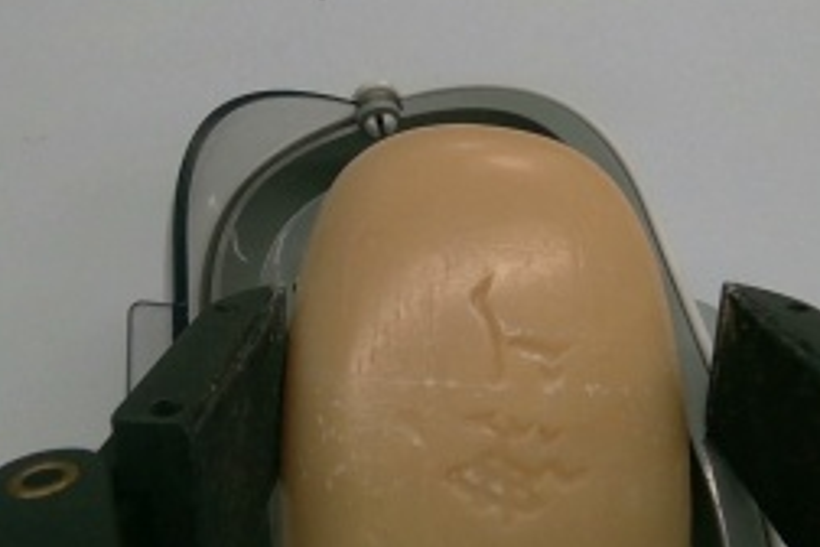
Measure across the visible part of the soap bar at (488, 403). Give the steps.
Real span ≈ 4.9 cm
Endpoints: (287, 403), (681, 403)
Span in pixels = 681 - 287 = 394 px
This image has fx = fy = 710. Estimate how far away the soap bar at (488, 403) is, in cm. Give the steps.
Distance = focal length * real span / span in pixels = 710 * 4.9 / 394 = 8.8 cm
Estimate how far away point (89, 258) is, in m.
0.175
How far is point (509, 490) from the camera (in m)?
0.079
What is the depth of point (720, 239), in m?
0.193
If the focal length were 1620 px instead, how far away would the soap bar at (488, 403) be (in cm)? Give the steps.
Distance = focal length * real span / span in pixels = 1620 * 4.9 / 394 = 20.1 cm
